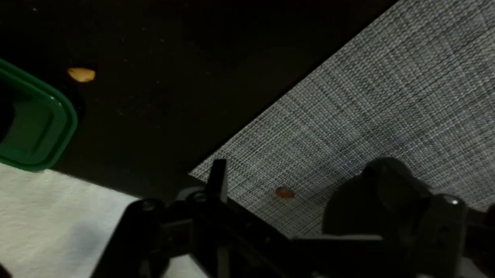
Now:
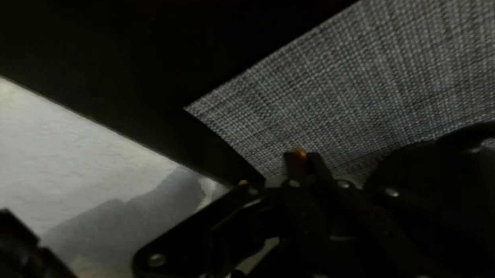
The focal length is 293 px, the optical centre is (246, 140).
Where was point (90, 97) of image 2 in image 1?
[135, 185]
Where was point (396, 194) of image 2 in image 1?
on the gripper
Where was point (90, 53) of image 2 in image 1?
[132, 161]
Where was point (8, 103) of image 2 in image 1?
[89, 197]
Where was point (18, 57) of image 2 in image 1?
[93, 170]
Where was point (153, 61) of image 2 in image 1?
[168, 159]
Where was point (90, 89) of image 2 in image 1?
[134, 180]
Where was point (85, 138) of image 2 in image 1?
hidden
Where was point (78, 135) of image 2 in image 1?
hidden
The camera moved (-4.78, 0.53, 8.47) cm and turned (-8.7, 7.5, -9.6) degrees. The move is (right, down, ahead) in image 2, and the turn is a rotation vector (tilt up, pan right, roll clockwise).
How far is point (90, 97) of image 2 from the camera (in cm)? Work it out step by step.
Same point in image 1: (135, 185)
Lens distortion: small
With the camera's turn undone = (135, 185) rotated by (8.7, -7.5, 9.6) degrees = (87, 118)
Disparity in y = 118 - 97 = 21 px
Pixels from centre = 118 - 140 = -22 px
Depth = (focal length * move down - pixels from centre * move ahead) / disparity = (293 * 0.53 - (-22) * 8.47) / 21 = (155.29 - (-186.34)) / 21 = 341.63 / 21 = 16.3 cm
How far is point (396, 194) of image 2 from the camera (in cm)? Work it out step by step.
Same point in image 1: it moves with the camera, so can't triangulate
Estimated depth: about 11.8 cm
